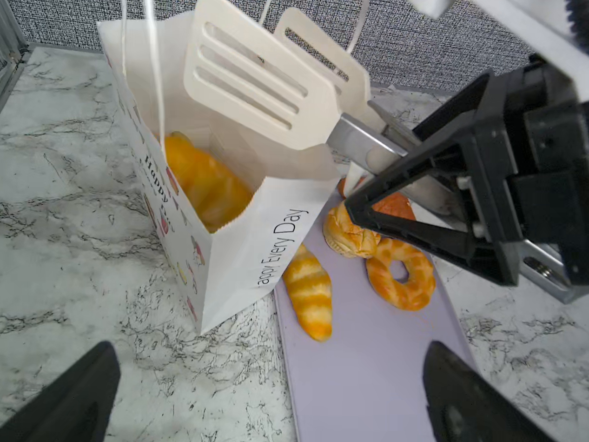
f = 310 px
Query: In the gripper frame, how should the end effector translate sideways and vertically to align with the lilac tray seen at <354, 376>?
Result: 11.6 centimetres right; 30.6 centimetres down
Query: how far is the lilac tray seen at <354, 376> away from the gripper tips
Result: 37.9 centimetres
